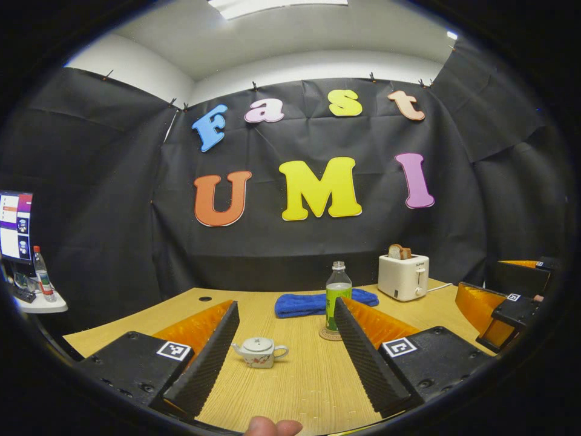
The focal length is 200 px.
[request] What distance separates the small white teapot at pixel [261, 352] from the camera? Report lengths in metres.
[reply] 0.240 m.
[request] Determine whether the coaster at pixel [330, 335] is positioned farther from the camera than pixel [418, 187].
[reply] Nope.
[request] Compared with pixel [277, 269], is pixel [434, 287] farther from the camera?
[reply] Nope.
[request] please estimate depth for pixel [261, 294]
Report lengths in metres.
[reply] 0.757 m.
